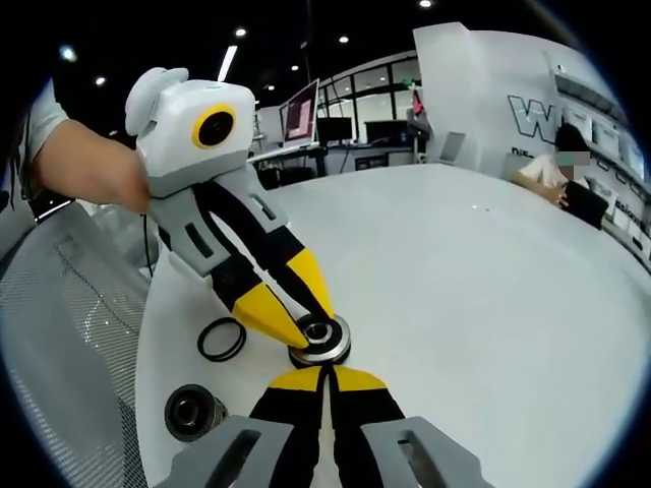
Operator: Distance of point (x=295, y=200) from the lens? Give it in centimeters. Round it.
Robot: 46 cm
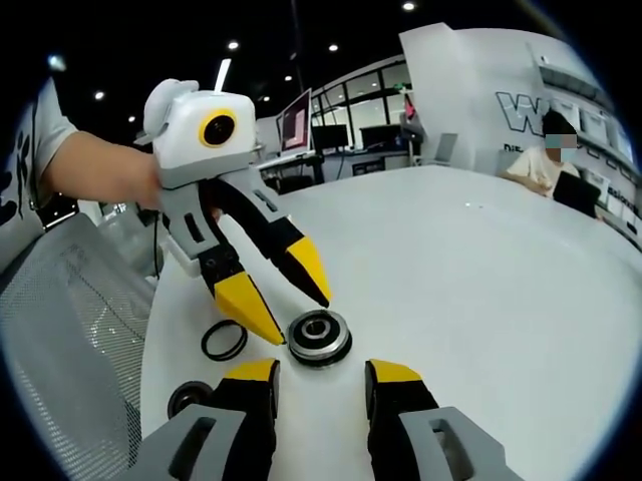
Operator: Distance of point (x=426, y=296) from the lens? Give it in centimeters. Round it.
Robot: 17 cm
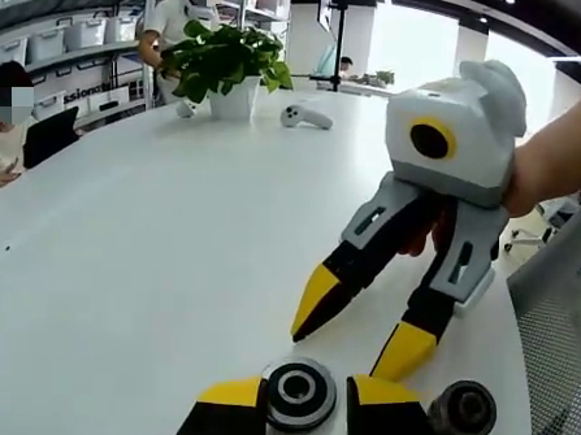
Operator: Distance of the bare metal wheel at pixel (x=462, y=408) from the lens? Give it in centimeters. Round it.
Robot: 10 cm
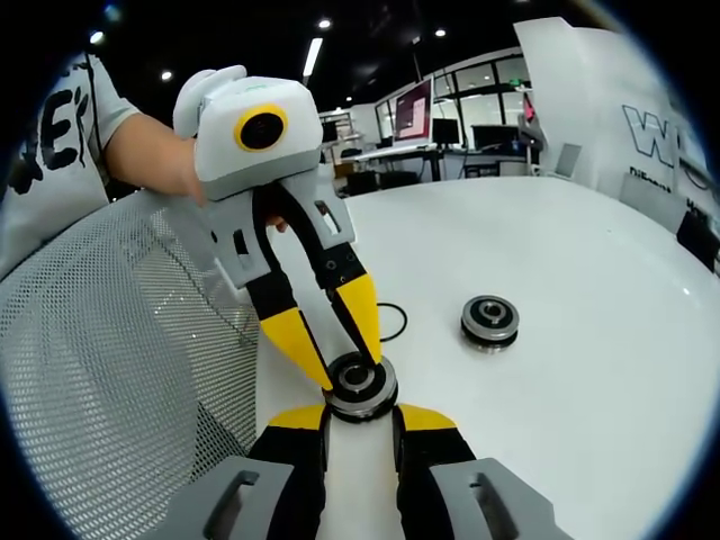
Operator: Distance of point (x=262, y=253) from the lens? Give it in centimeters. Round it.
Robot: 12 cm
